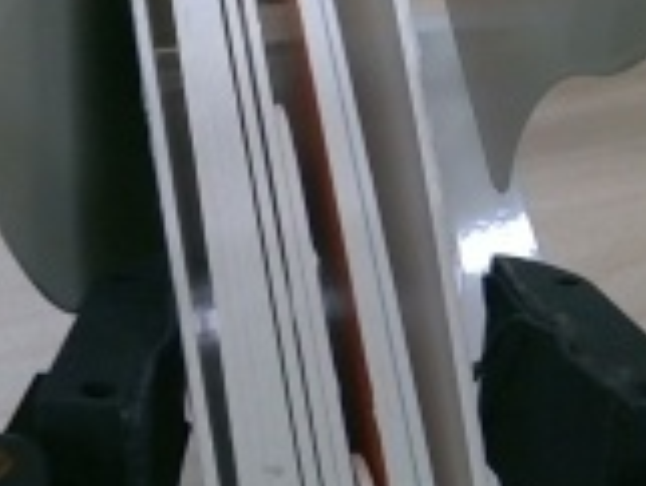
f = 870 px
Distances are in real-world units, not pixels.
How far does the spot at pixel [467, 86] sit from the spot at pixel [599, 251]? 5.4 cm
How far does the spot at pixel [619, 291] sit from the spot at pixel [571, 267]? 1.3 cm
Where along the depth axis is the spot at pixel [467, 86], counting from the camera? 23.4 cm
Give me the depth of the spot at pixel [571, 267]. 22.1 cm
